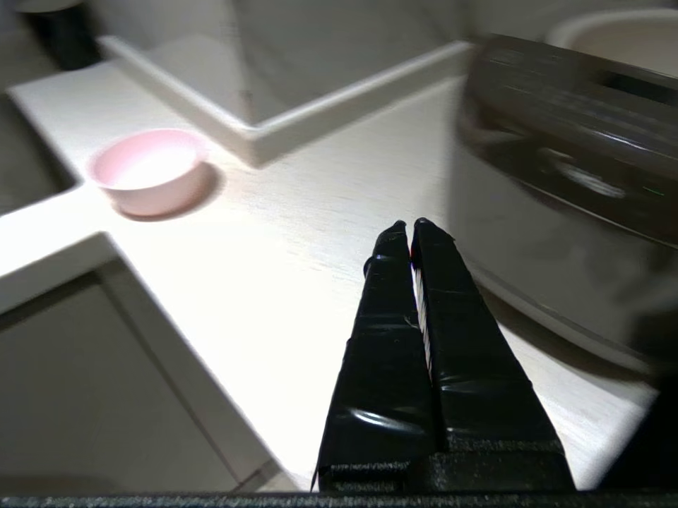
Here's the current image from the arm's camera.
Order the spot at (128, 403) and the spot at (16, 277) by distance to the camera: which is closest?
The spot at (16, 277)
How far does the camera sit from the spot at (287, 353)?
366 millimetres
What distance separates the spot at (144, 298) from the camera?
581 millimetres
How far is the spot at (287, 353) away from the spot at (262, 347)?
23 millimetres
